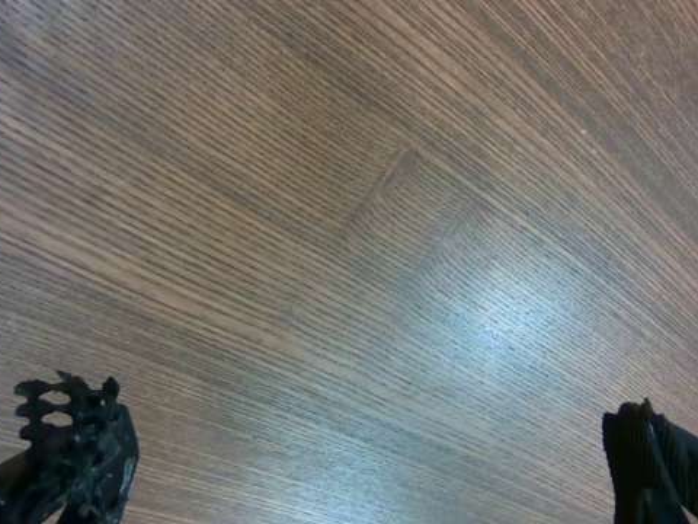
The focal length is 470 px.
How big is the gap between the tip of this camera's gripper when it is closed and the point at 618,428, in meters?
0.049

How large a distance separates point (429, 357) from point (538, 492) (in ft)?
0.423

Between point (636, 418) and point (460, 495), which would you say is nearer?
point (636, 418)

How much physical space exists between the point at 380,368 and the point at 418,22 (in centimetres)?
13.6

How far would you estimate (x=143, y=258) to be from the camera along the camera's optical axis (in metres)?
0.164

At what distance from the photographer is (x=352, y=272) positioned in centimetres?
18.4

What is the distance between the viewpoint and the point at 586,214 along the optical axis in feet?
0.663

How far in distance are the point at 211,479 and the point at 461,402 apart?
0.384 ft

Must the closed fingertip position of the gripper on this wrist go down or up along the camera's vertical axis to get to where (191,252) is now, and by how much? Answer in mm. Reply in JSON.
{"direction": "up", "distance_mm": 37}

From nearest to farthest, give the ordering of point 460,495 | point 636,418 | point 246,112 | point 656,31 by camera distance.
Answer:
point 636,418
point 246,112
point 656,31
point 460,495

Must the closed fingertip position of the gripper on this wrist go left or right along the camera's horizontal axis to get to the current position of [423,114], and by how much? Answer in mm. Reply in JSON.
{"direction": "right", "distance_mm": 23}

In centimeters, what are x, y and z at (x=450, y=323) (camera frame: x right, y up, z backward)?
(4.4, -2.7, -20.5)

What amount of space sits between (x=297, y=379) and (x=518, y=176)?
12.2cm

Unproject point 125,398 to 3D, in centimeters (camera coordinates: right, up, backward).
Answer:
(-8.3, -5.1, -18.0)

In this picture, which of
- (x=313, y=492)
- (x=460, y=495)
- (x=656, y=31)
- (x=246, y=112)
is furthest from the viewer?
(x=460, y=495)

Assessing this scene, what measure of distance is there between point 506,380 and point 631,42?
0.509ft

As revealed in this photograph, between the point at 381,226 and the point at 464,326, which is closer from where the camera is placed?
the point at 381,226

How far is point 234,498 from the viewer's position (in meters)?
0.210

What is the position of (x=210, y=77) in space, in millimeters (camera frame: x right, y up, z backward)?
(-43, 57, -149)

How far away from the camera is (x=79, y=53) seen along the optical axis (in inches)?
5.45

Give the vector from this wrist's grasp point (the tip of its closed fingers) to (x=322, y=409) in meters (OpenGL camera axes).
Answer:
(-0.016, -0.030, -0.109)

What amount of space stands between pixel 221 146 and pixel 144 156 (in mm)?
24

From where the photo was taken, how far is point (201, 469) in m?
0.201

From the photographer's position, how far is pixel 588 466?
0.267 metres

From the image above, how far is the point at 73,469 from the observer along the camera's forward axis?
78 millimetres

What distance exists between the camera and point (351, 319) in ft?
0.630
